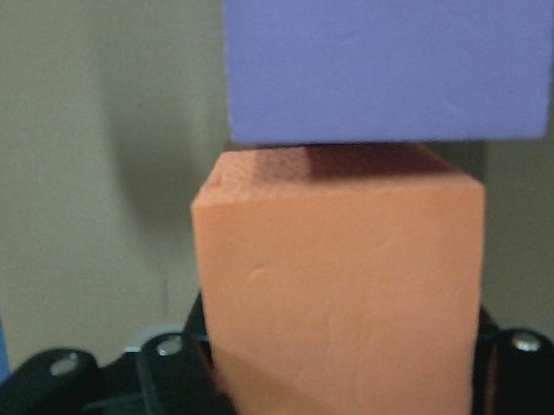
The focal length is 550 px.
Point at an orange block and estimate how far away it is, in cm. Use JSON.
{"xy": [341, 253], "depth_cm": 10.9}
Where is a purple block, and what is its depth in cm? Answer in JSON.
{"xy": [390, 2], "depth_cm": 9.6}
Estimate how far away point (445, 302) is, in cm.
11.1
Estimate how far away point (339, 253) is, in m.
0.109
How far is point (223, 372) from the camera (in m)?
0.100
